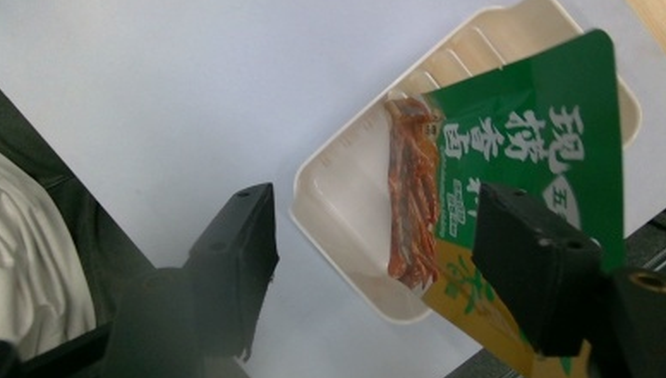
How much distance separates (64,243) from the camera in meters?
0.465

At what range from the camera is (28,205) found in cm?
44.5

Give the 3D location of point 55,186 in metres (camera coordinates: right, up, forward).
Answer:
(-0.351, 0.003, 0.479)

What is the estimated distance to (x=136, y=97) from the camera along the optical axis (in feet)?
1.153

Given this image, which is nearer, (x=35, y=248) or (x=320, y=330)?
(x=320, y=330)

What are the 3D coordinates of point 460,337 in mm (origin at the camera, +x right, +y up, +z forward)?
(128, -148, 368)

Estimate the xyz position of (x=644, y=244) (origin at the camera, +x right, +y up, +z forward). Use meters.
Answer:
(1.000, -0.179, 1.162)

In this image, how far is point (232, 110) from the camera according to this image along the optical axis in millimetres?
350

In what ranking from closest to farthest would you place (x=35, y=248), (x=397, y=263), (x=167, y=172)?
(x=397, y=263)
(x=167, y=172)
(x=35, y=248)

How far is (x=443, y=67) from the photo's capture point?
309 mm

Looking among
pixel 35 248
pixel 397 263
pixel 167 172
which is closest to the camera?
pixel 397 263

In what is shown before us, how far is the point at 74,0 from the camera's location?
1.128 ft

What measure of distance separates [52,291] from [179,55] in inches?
12.66

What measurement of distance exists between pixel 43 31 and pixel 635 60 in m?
0.552

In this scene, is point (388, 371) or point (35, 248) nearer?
point (388, 371)

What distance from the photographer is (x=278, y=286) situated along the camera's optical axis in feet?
1.206

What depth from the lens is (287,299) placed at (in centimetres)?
36.9

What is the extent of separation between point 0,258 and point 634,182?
0.652 m

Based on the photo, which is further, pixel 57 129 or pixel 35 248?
pixel 35 248

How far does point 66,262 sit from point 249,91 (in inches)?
12.89

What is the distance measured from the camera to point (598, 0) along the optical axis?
335 mm

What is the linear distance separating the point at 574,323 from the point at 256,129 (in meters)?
0.315

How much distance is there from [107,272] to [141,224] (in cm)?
16.1
